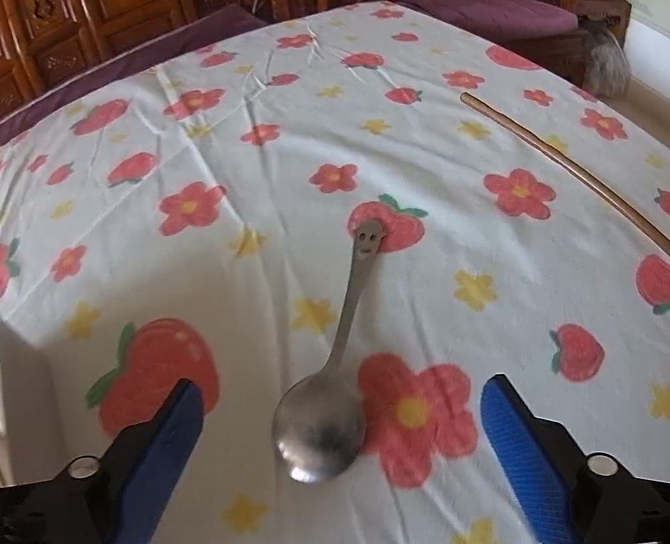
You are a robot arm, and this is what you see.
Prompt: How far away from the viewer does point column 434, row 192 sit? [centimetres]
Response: About 27.7 centimetres.

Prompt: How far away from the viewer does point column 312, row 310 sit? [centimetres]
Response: About 22.7 centimetres.

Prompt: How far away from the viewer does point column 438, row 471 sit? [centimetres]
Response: About 16.7 centimetres.

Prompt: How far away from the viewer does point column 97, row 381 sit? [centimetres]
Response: About 20.7 centimetres.

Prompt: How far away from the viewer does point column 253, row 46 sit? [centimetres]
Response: About 49.0 centimetres.

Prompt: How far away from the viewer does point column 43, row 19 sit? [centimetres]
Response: About 75.1 centimetres.

